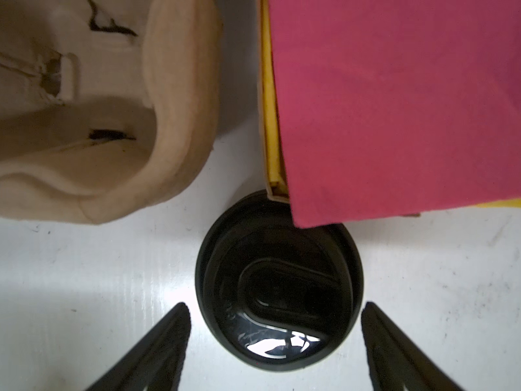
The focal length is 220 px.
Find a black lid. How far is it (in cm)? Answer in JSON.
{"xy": [278, 279], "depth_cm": 10.5}
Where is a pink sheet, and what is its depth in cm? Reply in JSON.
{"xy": [430, 96], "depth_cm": 8.4}
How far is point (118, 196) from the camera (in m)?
0.068
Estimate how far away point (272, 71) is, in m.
0.080
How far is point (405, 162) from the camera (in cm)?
8.2
